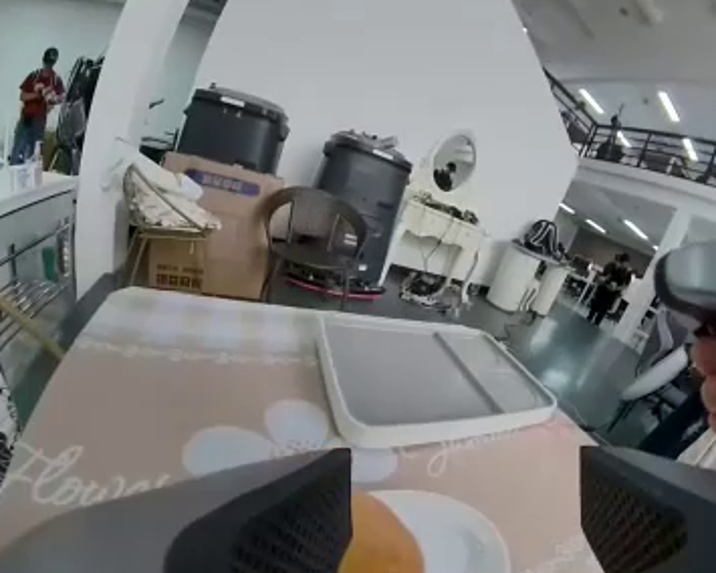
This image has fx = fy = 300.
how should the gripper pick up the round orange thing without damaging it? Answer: close the jaws slowly around its sides and use only a light squeeze before lifting.
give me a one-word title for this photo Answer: workspace
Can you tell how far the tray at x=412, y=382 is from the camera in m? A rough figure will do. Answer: ~0.3 meters.
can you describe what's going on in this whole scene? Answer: a dark gripper is reaching over a table with a flowery peach cloth, where there's a round orange item on a white plate and a shallow grey and white tray. behind it is a big indoor space with chairs, large dark bins, a cardboard box and a white dressing table with a mirror. a few people are around in the background.
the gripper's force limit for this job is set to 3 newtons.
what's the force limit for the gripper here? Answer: the gripper's force limit is 3 newtons.
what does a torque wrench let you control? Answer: how tightly a bolt is turned
